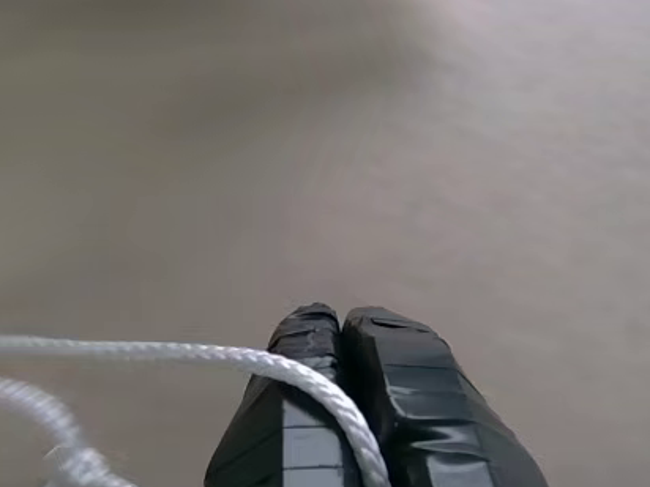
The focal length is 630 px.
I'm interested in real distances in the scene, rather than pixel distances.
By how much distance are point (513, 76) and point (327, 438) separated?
0.140 m

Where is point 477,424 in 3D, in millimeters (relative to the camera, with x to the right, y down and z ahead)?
(16, 19, 66)

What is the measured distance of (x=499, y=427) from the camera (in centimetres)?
7.0

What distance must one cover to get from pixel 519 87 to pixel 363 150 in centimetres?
5.0

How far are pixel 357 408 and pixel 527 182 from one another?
0.340ft

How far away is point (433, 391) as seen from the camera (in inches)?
2.71

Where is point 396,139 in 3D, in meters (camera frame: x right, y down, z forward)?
(0.018, -0.026, 0.158)

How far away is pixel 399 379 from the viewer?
69 millimetres

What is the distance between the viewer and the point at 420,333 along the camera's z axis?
0.281ft

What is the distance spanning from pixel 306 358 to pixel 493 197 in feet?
0.296

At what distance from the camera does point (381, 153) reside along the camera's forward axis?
15.5 cm

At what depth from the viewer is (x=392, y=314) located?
0.092 m

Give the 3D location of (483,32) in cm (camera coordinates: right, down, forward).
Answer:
(4.5, -6.0, 18.3)

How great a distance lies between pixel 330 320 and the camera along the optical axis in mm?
88

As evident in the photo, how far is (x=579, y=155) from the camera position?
0.162 m

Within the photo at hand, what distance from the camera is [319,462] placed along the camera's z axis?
60 mm
